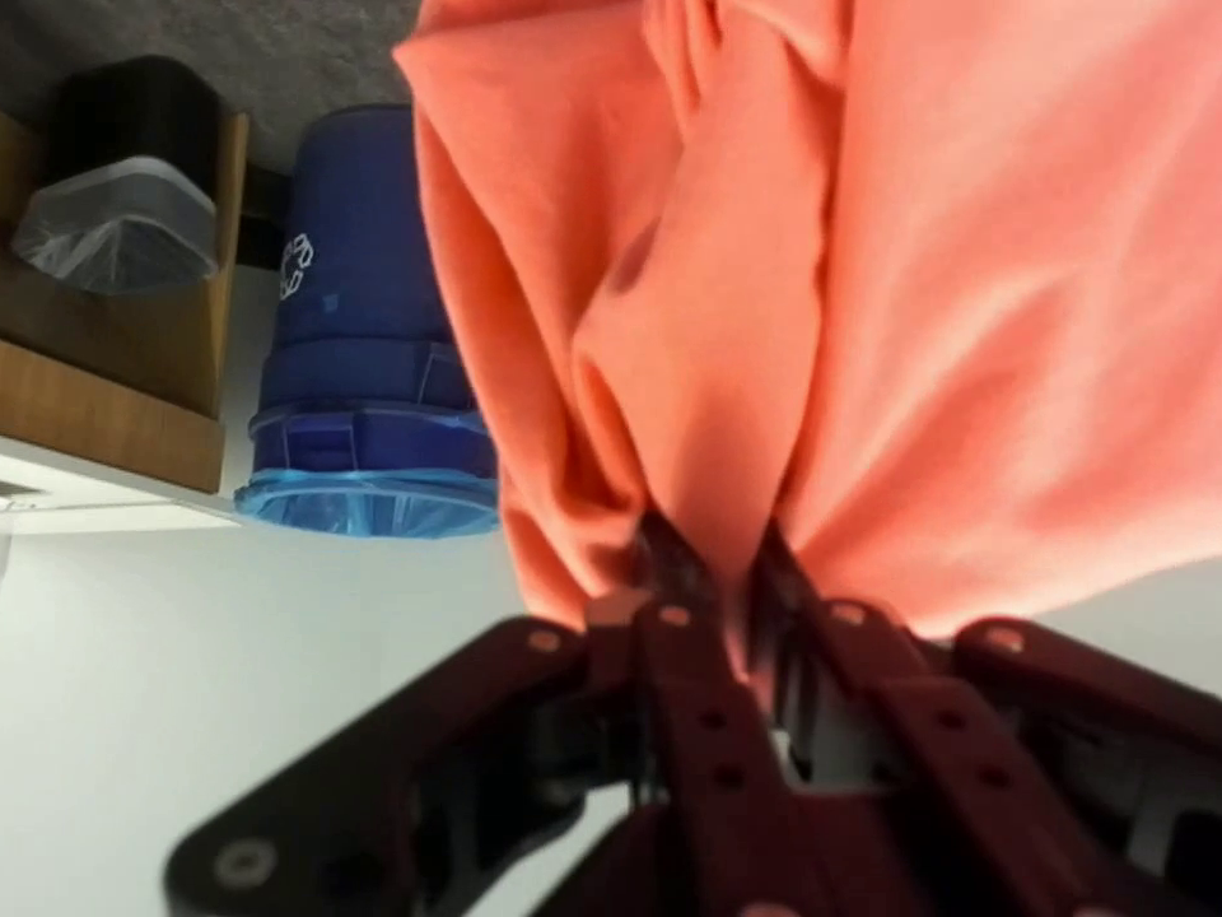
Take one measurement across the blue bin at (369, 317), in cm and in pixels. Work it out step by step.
Real size ≈ 100.7 cm
Opposite edges: (365, 106), (365, 535)
Apparent size = 535 - 106 = 429 px
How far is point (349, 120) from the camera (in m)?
2.168
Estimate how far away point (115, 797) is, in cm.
204.6
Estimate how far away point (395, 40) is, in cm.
190.1
